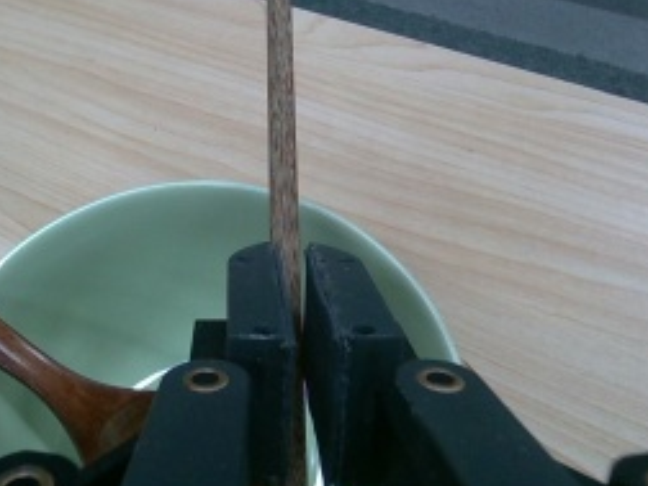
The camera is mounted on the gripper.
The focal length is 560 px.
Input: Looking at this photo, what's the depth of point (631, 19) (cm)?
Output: It's roughly 137.5 cm from the lens.
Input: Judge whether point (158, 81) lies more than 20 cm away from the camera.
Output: Yes.
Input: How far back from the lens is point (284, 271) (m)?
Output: It's 0.102 m away.
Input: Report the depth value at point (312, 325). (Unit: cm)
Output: I'd say 9.2 cm.
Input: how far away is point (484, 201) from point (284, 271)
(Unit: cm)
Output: I'd say 16.3 cm.
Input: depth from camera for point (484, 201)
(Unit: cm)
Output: Depth: 24.6 cm.
